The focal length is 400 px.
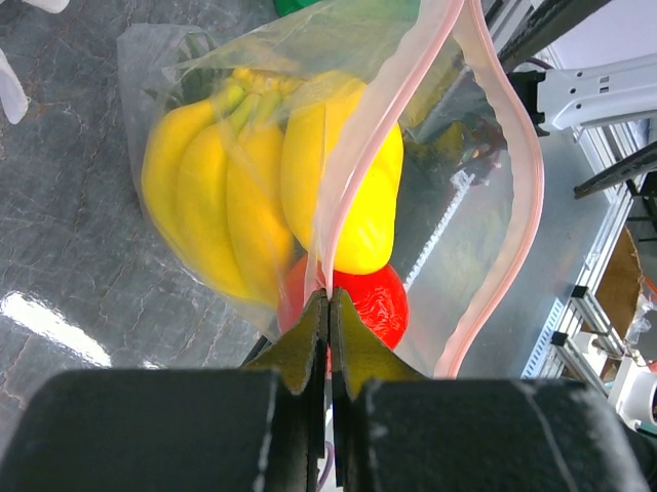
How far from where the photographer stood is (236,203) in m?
0.219

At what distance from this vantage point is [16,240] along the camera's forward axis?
331 mm

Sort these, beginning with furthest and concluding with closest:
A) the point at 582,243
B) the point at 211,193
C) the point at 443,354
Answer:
the point at 582,243 > the point at 211,193 > the point at 443,354

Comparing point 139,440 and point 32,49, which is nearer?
point 139,440

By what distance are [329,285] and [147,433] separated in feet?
0.346

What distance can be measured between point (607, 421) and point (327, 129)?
6.81 inches

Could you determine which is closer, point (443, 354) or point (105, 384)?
point (105, 384)

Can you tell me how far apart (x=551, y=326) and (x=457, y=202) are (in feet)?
1.217

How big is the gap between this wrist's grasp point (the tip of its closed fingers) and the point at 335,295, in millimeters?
10

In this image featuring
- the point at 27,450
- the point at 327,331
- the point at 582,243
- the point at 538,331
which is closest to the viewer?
the point at 27,450

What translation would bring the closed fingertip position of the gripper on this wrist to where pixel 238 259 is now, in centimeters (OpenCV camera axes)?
(-5.2, -1.2, 7.5)

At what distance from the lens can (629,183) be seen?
0.936 meters

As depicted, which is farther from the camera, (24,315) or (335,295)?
(24,315)

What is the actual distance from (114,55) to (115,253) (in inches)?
7.12

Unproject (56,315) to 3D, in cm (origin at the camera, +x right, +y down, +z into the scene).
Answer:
(-24.4, 5.9, 34.9)

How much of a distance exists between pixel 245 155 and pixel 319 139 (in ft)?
0.157

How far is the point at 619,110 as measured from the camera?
40.9 cm

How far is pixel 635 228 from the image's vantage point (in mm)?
2962

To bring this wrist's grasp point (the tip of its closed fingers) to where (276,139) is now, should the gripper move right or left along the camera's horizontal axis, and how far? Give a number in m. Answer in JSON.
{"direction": "left", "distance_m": 0.028}

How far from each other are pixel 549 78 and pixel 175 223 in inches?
16.86

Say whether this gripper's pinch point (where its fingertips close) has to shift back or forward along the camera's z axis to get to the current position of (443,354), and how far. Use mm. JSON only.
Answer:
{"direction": "forward", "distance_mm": 54}

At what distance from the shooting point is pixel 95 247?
1.189 ft

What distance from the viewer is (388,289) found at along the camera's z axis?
0.692ft

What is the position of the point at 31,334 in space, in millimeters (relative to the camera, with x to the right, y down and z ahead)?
(-259, 74, 340)

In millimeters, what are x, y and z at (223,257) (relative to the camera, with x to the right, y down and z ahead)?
(-64, 6, 230)

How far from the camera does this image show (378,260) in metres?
0.196

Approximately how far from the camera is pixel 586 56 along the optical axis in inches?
27.87
